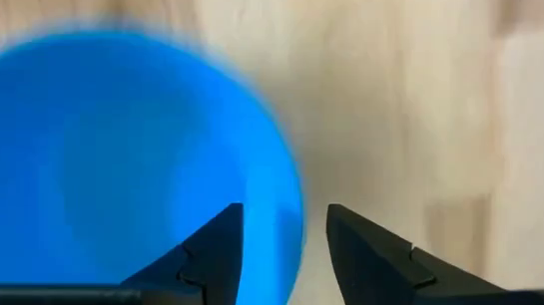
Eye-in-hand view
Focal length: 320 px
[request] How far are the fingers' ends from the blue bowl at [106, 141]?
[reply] That's about 0.086m.
